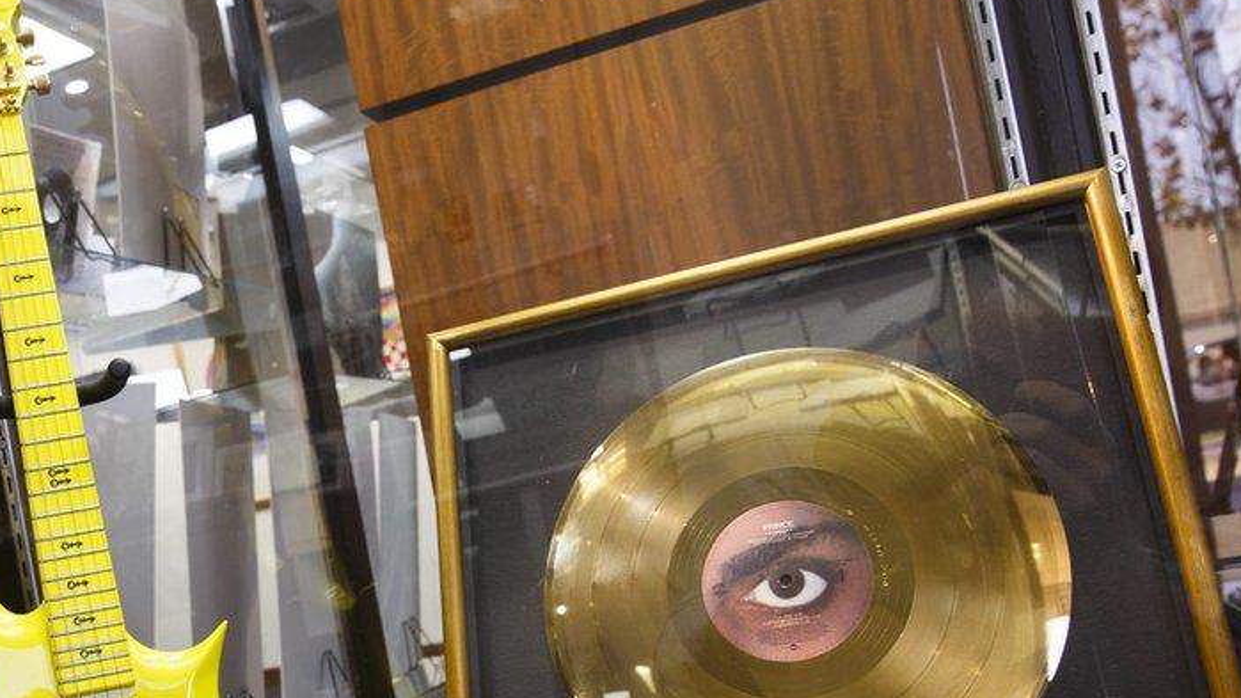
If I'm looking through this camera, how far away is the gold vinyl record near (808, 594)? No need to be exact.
Roughly 42 in
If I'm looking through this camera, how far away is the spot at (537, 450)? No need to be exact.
Roughly 45 in
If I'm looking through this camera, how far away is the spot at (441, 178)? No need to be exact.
Roughly 51 in
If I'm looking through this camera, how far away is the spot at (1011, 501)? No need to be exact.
Roughly 41 in
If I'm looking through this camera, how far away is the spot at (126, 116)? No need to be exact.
Roughly 61 in
